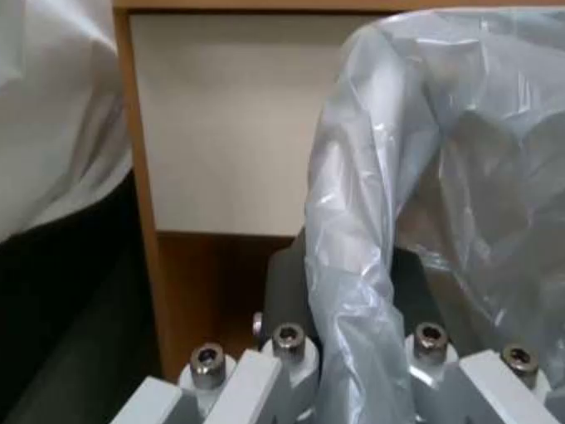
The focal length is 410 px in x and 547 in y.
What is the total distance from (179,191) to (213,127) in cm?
5.8

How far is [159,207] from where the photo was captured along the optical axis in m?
0.384

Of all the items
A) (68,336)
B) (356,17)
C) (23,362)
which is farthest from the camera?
(68,336)

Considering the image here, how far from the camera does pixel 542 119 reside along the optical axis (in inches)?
4.93

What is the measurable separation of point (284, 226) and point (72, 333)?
25.2cm

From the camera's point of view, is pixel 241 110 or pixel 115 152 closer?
pixel 241 110

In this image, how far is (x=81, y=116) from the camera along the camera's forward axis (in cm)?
39.2

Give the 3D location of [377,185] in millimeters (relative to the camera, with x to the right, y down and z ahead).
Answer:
(26, -5, 111)

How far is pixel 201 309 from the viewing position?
1.776ft

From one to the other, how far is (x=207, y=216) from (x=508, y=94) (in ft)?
0.960

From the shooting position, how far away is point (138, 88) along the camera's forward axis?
35.1 cm

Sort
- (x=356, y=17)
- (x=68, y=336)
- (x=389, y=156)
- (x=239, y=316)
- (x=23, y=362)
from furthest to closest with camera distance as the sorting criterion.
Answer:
(x=239, y=316)
(x=68, y=336)
(x=23, y=362)
(x=356, y=17)
(x=389, y=156)

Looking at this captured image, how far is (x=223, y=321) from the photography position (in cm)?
63.4

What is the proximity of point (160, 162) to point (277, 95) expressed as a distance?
116mm

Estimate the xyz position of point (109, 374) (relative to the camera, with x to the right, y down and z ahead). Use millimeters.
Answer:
(-230, 162, 541)

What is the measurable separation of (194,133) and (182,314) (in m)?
0.188

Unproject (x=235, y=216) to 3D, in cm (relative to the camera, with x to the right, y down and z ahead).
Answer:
(-4.3, 0.4, 37.8)

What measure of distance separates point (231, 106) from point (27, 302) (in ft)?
0.709

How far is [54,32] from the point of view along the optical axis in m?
0.352

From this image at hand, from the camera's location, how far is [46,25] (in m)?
0.345

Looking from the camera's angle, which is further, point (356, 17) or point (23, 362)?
point (23, 362)

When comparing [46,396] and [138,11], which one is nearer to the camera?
[138,11]

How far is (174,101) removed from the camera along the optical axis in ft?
1.147
